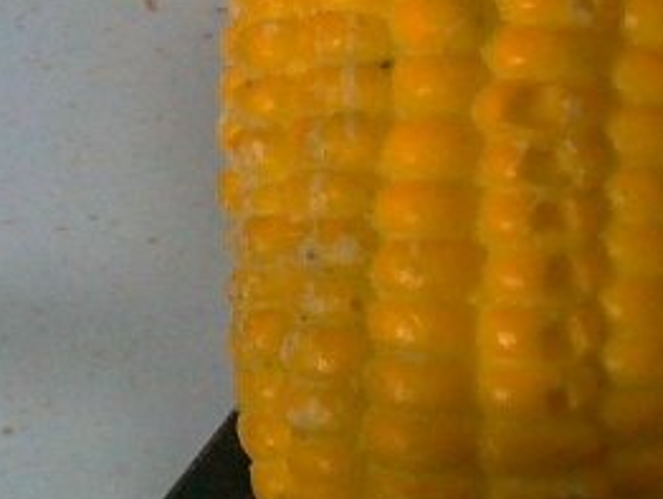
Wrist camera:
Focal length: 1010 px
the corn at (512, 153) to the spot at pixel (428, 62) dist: 0.3 inches
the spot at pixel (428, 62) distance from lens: 2.7 inches
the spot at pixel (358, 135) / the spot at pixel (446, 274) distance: 0.4 inches
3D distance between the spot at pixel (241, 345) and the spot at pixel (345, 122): 0.8 inches
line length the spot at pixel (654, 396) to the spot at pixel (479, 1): 1.1 inches
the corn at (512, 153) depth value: 2.6 inches
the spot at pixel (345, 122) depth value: 2.8 inches
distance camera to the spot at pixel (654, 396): 2.7 inches
